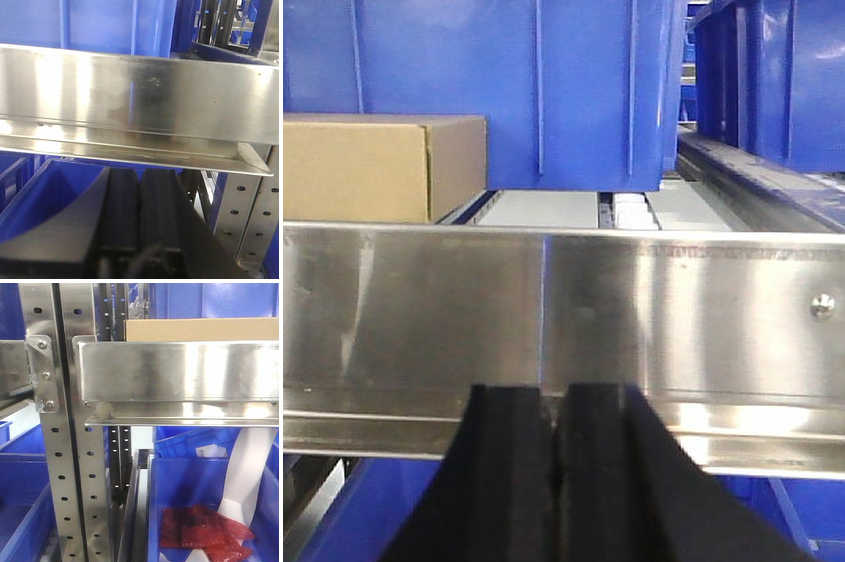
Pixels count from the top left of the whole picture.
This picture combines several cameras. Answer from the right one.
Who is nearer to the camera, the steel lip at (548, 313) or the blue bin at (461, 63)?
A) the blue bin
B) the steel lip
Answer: B) the steel lip
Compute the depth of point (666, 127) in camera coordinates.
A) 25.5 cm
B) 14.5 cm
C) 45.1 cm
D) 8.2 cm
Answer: C) 45.1 cm
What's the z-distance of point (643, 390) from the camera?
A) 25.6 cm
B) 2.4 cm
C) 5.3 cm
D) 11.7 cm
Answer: A) 25.6 cm
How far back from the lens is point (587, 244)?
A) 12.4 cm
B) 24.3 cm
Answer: B) 24.3 cm
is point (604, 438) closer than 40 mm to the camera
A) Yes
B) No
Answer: B) No
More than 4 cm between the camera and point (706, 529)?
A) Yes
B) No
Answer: A) Yes
